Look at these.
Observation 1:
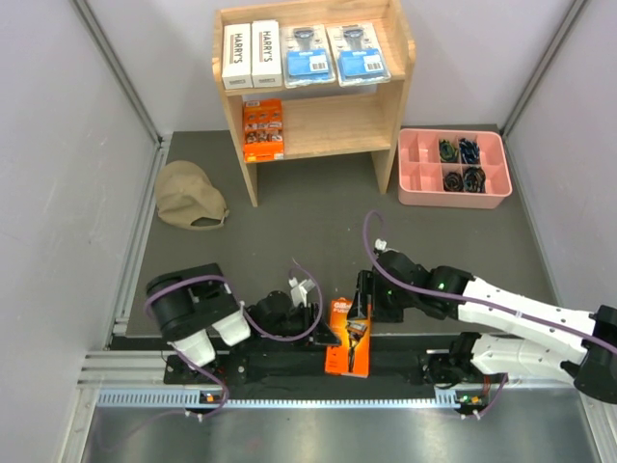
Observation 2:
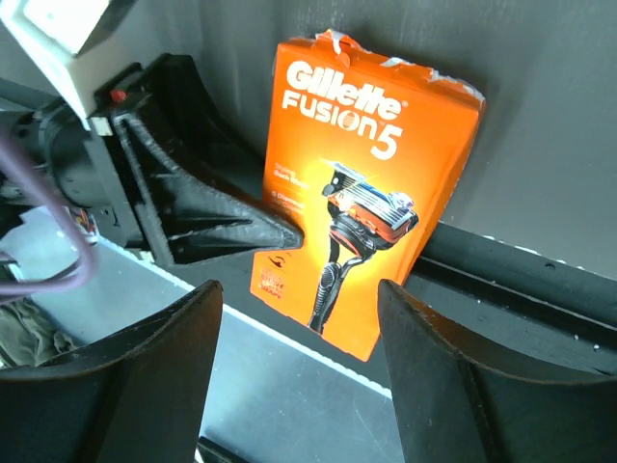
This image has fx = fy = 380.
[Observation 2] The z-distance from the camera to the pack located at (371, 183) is 7.5 in.
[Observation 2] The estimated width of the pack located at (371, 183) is 3.9 in.
